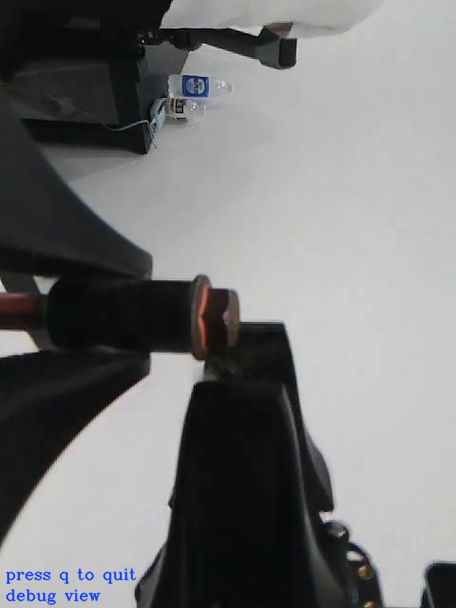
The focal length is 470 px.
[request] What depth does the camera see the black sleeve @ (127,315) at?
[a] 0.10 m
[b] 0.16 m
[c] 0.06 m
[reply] a
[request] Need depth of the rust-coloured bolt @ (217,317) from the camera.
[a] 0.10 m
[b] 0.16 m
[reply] a
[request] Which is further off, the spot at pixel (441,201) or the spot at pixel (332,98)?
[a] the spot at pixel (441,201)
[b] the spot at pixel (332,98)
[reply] b
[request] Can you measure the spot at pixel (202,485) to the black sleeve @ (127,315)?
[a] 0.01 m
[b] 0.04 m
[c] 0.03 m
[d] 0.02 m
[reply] b
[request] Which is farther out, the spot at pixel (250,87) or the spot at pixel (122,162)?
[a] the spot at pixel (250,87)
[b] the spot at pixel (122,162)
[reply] a
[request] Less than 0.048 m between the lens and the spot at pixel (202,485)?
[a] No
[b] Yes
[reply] a
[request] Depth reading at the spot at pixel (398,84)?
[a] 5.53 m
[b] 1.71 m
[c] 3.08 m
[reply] b
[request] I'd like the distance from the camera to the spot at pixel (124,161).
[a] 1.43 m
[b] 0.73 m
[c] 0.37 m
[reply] a
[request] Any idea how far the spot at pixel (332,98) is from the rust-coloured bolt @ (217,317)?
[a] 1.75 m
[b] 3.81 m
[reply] a
